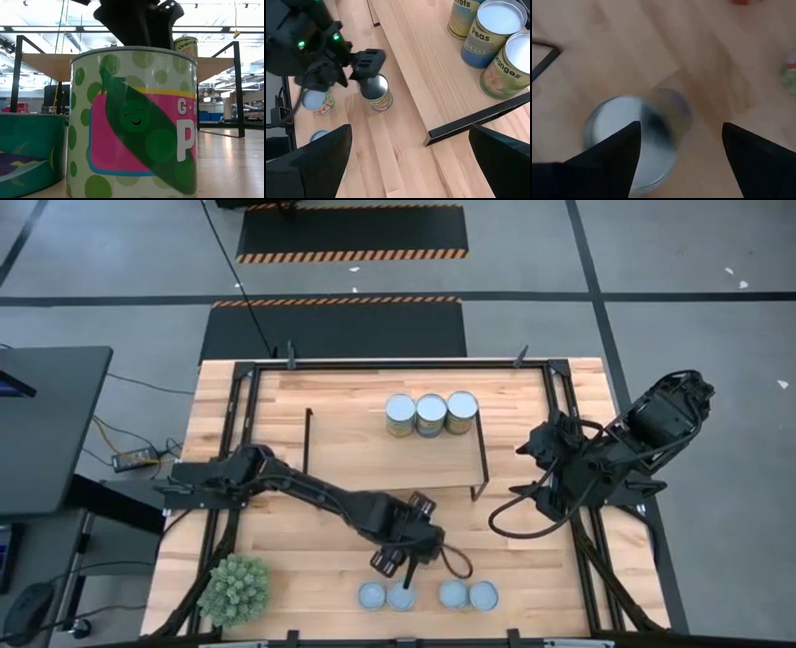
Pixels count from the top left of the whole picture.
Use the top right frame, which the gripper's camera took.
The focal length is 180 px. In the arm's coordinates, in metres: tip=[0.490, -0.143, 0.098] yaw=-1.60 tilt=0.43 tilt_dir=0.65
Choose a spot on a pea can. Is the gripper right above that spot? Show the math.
Pea can: at (656, 155)
Going straight down, the gripper lands at: (702, 116)
Gap right in the picture: about -0.020 m
Gap up in the picture: about -0.017 m
Picture right, in the arm's axes = (cos(yaw), sin(yaw)) = (cos(-1.60), sin(-1.60)) = (-0.029, -1.000)
Picture up, in the arm's axes = (-sin(yaw), cos(yaw)) = (1.000, -0.029)
Move = gap right * picture right + gap up * picture up = -0.020 * (-0.029, -1.000) + (-0.017) * (1.000, -0.029) = (-0.016, 0.020) m
New position = tip + move = (0.490, -0.143) + (-0.016, 0.020) = (0.474, -0.123) m
Length of the move = sqrt((-0.016)^2 + 0.020^2) = 0.026 m
Lined up (within 0.02 m)? 0.026 >= 0.02, so no
